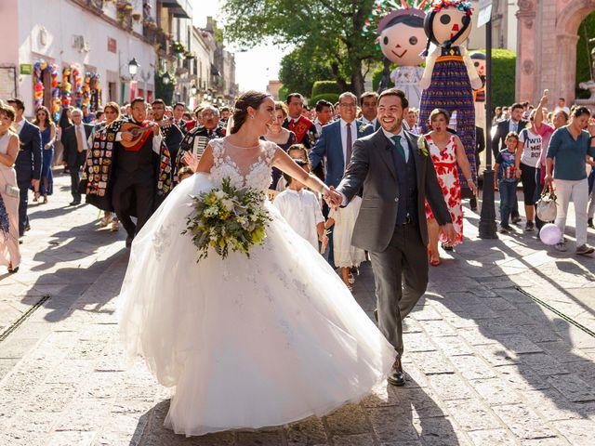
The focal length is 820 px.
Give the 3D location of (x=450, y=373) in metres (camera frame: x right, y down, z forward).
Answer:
(1.03, 1.02, 5.55)

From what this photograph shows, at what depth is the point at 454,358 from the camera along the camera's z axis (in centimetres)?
593

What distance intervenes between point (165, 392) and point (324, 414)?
1.29 metres

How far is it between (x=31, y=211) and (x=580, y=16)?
77.2 feet

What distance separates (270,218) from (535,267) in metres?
5.54

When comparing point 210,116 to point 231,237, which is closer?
point 231,237

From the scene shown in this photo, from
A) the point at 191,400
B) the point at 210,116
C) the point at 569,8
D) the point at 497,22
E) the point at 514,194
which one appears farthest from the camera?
the point at 497,22

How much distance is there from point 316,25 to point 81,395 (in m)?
34.0

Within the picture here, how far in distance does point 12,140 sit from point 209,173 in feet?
16.3

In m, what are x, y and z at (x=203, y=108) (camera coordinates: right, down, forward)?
(-1.16, -1.41, 10.15)

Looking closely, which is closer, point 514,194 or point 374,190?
point 374,190

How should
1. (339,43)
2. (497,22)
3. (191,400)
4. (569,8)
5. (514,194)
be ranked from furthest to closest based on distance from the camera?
(497,22) > (339,43) > (569,8) > (514,194) > (191,400)

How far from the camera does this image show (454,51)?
1234cm

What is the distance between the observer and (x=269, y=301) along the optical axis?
454cm

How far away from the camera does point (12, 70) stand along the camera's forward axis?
838 inches

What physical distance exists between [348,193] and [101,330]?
2.55m

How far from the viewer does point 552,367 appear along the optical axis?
5.68m

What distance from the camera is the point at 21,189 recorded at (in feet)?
38.2

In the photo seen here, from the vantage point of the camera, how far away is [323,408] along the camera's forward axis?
14.2ft

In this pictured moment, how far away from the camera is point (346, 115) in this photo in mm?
8812

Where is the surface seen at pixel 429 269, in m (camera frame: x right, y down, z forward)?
(1.49, 0.53, 9.28)

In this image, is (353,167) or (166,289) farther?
(353,167)

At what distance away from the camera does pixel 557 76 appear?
31.3 metres
